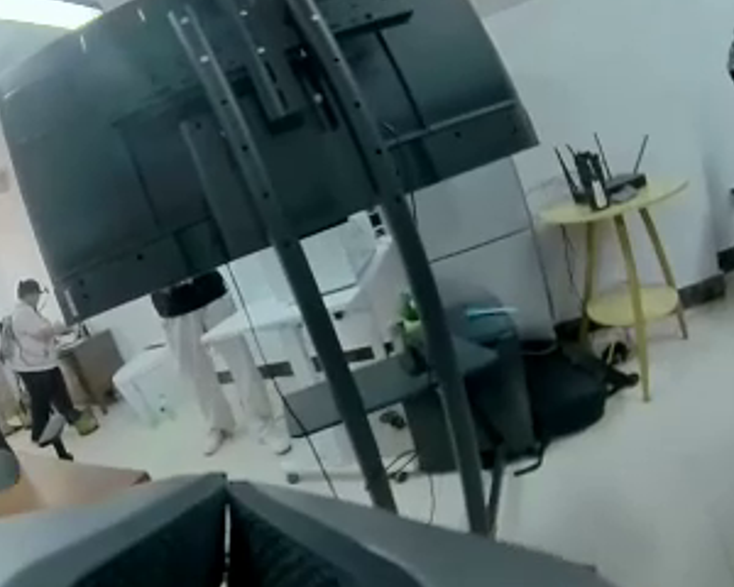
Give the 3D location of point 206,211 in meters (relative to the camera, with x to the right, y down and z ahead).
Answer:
(-0.316, -0.169, 0.686)

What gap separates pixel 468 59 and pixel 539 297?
3.493 ft

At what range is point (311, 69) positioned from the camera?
26.64 inches

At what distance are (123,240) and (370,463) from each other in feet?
2.29

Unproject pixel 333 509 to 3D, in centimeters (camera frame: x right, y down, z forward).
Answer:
(-0.5, 5.5, 8.8)

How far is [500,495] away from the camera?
121.0 centimetres

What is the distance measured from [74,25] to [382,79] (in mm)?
1787

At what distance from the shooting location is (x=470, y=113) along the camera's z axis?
83.6 cm

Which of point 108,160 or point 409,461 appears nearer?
point 108,160

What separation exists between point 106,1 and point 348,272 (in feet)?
7.62

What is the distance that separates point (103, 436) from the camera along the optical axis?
238.5 cm

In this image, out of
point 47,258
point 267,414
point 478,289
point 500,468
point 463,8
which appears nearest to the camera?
point 47,258

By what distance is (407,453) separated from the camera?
1.51 meters

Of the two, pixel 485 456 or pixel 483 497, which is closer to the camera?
pixel 483 497

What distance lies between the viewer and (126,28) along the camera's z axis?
59.5 cm

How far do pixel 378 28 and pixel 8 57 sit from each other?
247.6 cm

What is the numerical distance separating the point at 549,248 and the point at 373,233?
86.9 centimetres

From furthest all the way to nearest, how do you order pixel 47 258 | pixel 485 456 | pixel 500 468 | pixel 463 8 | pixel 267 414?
pixel 267 414 > pixel 485 456 > pixel 500 468 > pixel 463 8 > pixel 47 258

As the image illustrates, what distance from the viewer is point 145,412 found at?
94.91 inches

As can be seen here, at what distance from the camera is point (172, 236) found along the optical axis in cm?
66.2

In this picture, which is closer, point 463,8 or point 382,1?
point 382,1

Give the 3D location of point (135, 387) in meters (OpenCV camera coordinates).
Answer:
(-1.702, 0.753, 2.373)

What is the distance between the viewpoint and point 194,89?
1.945 ft
